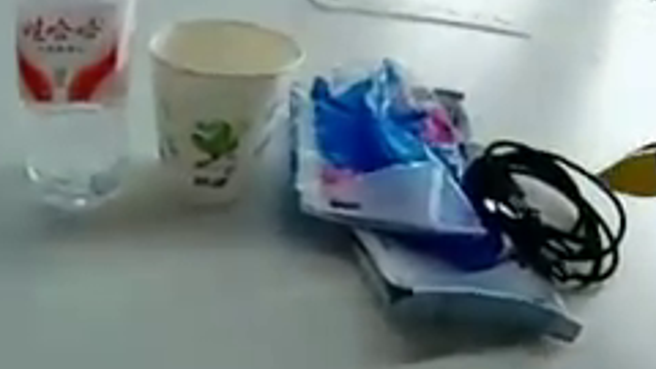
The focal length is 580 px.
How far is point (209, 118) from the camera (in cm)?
25.4
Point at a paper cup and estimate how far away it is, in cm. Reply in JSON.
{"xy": [222, 83], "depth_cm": 24.1}
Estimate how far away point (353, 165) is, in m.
0.301
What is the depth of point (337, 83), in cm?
36.2
